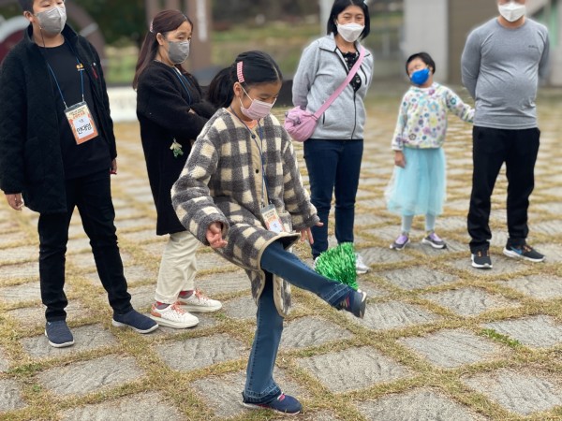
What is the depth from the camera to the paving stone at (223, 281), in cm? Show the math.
Edges: (197, 286), (248, 278)
True size parallel to the image plane ≈ 32.4 cm
Size in the image = √((248 − 197)² + (286 − 278)²) = 52 px
Focal length ≈ 750 px
Depth = focal length × true size / size in the image = 750 × 32.4 / 52 = 467.3 cm
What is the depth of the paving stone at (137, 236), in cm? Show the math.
Edges: (119, 235), (160, 236)
True size parallel to the image plane ≈ 32.4 cm
Size in the image = √((160 − 119)² + (236 − 235)²) = 41 px
Depth = focal length × true size / size in the image = 750 × 32.4 / 41 = 592.7 cm
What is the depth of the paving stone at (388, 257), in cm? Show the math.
Edges: (358, 254), (411, 258)
True size parallel to the image plane ≈ 37.3 cm
Size in the image = √((411 − 358)² + (258 − 254)²) = 53 px
Depth = focal length × true size / size in the image = 750 × 37.3 / 53 = 527.8 cm
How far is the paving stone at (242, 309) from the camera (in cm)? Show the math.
Edges: (224, 308), (256, 308)
True size parallel to the image plane ≈ 17.9 cm
Size in the image = 256 − 224 = 32 px
Depth = focal length × true size / size in the image = 750 × 17.9 / 32 = 419.5 cm
